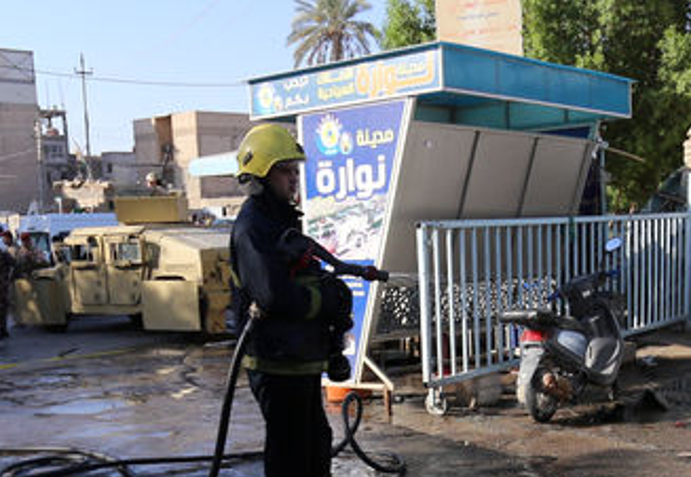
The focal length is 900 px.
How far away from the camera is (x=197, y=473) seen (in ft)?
19.7

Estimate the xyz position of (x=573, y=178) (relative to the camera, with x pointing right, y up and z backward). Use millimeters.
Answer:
(2666, 669, -10969)

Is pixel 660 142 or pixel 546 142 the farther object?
pixel 660 142

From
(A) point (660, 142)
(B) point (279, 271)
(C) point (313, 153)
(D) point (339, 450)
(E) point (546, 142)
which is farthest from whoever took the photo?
(A) point (660, 142)

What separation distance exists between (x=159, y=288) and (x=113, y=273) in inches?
57.5

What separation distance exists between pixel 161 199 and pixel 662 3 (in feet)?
41.8

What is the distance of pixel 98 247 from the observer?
14.9 m

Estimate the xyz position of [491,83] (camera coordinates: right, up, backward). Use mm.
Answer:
(1285, 1357, -8391)

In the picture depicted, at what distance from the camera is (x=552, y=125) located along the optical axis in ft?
36.5

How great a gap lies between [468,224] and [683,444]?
2.40 meters

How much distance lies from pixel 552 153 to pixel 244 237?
22.4 ft

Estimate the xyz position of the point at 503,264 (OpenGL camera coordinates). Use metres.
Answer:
(1.42, -0.26, -8.29)

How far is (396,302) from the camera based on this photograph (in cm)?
869

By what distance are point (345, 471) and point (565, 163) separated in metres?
5.92

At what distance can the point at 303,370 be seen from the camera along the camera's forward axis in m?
4.27

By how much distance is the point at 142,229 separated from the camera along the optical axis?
48.5 ft

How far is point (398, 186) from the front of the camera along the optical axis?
819 centimetres

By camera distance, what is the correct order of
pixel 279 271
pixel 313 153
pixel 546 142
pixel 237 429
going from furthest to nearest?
pixel 546 142, pixel 313 153, pixel 237 429, pixel 279 271

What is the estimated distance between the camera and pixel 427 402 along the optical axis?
7798 millimetres

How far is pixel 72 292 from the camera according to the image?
15.4m

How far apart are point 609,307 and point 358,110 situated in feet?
9.23

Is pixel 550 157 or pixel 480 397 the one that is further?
pixel 550 157

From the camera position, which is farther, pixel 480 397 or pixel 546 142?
pixel 546 142
